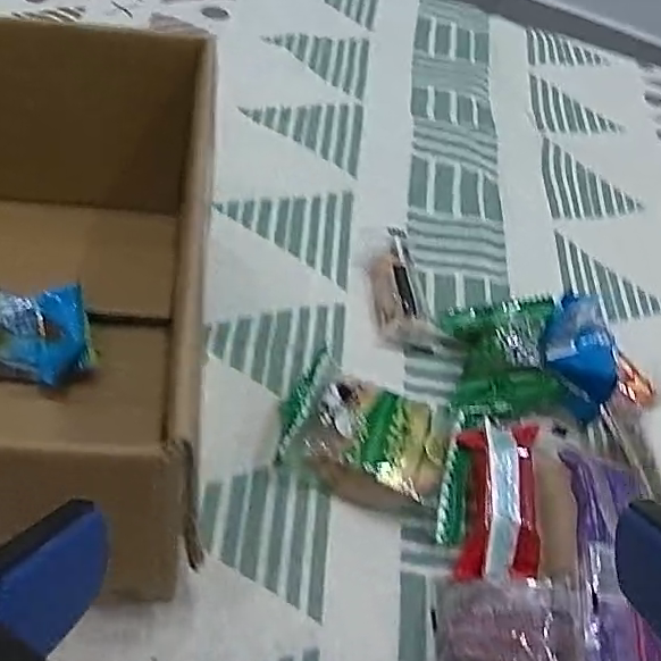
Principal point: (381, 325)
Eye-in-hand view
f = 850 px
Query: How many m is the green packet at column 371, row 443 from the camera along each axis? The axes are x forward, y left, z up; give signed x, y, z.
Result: [0.316, -0.004, -0.052]
